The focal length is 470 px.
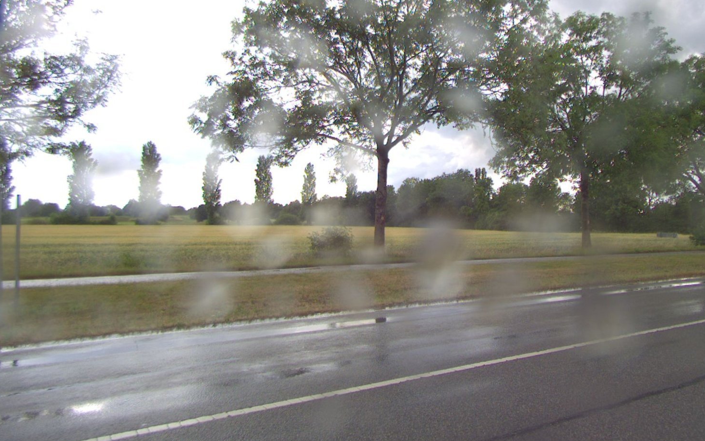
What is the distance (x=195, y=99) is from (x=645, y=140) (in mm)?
19448

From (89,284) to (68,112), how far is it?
7.52 metres

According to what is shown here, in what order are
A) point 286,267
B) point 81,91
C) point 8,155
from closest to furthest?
point 286,267 → point 81,91 → point 8,155

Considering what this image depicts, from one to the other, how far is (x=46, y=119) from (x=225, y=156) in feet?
19.5

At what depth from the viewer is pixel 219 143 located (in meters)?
16.7

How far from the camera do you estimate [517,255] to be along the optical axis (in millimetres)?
20003

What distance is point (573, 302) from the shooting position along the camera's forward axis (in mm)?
8276

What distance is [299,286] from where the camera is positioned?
1077 centimetres

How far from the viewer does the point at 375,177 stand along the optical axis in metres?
20.0

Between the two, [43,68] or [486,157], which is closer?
[43,68]

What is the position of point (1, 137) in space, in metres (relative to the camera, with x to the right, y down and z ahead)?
(-10.76, -2.44, 14.84)

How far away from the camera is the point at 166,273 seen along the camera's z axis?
1329 cm

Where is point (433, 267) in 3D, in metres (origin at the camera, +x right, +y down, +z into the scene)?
(2.42, 1.35, 14.13)

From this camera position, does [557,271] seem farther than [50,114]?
No

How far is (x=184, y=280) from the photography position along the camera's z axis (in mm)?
11331

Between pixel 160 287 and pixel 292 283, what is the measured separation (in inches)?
113

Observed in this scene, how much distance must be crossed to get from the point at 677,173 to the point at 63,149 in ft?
109

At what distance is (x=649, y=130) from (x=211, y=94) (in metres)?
20.0

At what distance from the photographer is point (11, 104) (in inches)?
504

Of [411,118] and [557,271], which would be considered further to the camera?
[411,118]

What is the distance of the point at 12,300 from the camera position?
28.8 feet

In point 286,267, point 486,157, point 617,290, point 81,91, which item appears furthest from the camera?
point 486,157

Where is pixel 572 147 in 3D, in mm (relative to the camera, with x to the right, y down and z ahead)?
(10281, -3284, 21599)
